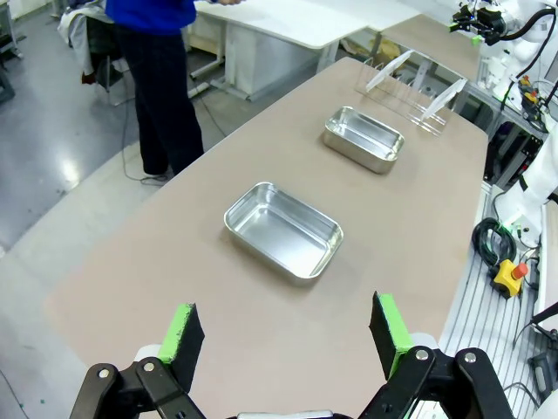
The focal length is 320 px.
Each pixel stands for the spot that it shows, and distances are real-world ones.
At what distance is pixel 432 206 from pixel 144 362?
0.71 metres

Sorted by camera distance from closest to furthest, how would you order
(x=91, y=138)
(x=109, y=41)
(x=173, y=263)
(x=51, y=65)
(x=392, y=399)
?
1. (x=392, y=399)
2. (x=173, y=263)
3. (x=109, y=41)
4. (x=91, y=138)
5. (x=51, y=65)

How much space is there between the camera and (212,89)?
7.830 feet

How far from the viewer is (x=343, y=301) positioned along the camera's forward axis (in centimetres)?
51.4

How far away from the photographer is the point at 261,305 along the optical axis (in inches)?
19.40

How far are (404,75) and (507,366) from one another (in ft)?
8.73

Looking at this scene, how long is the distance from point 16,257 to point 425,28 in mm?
3066

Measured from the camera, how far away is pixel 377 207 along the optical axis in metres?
0.65

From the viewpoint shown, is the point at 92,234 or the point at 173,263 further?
the point at 92,234

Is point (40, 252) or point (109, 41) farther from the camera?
point (109, 41)

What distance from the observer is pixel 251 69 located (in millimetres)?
2186

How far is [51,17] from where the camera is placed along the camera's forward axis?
135.93 inches

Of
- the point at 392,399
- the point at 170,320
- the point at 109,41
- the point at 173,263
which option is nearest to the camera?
the point at 392,399

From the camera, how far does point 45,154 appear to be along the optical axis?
1.79 m

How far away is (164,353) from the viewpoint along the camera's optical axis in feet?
0.34

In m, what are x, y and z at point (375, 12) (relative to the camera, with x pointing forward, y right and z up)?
(1.654, 0.606, 1.272)

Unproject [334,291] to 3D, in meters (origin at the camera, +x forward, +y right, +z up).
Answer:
(0.522, 0.094, -0.132)

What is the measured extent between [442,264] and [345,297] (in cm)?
23.3

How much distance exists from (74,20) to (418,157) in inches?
83.82

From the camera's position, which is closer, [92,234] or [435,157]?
[435,157]

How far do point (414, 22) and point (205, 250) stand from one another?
2320 millimetres

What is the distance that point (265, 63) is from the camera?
2224 millimetres

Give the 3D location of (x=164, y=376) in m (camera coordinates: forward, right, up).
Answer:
(0.088, -0.037, -0.052)
